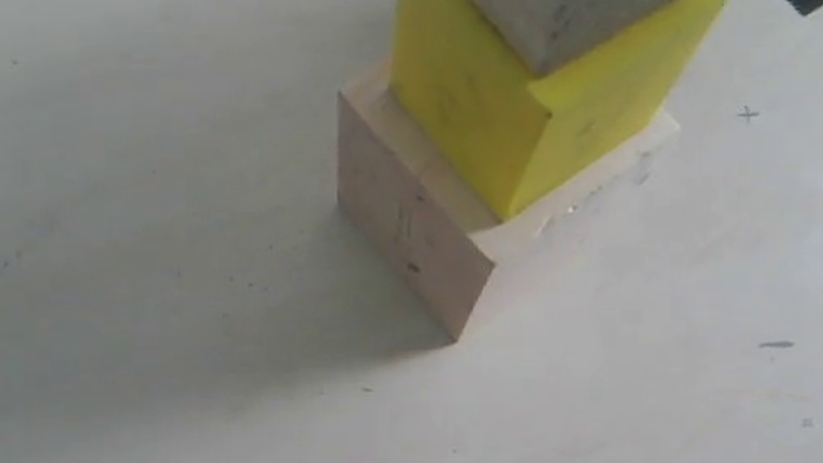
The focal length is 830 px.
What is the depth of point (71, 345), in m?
0.32
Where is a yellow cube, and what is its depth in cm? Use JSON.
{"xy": [517, 133], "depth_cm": 21.5}
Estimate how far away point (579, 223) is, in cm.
28.2
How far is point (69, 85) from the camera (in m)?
0.35
